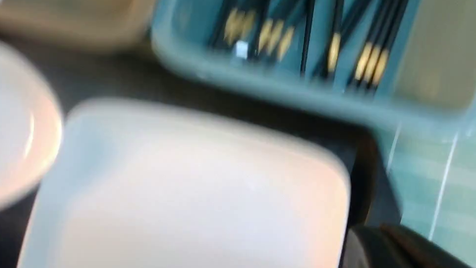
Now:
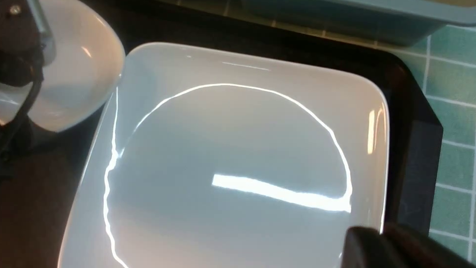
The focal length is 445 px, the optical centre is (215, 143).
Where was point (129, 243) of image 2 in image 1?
out of view
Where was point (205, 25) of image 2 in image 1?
[159, 74]
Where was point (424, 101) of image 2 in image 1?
[389, 187]
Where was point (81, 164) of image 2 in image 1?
[26, 235]
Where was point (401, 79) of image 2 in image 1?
[369, 154]
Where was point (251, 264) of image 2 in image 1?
out of view
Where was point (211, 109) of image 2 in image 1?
[164, 180]
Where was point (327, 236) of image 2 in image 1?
out of view
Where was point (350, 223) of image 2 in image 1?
out of view
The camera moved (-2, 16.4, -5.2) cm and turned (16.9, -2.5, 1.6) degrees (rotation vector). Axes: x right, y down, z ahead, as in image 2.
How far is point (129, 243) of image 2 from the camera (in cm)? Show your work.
Same point in image 1: out of view, so can't triangulate
Depth ≈ 35.8 cm
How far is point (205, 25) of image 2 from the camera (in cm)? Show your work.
Same point in image 1: (159, 74)
Lens distortion: small
With the camera's turn undone = (159, 74) rotated by (-16.9, 2.5, -1.6) degrees = (179, 208)
Parallax in y = 208 - 25 = 183 px
Pixels from centre = 208 - 143 = 65 px
Depth = (focal length · move down - pixels from centre · move ahead) / parallax = (445 · 16.4 - 65 · (-5.2)) / 183 = (7298 - (-338)) / 183 = 7636 / 183 = 41.7 cm
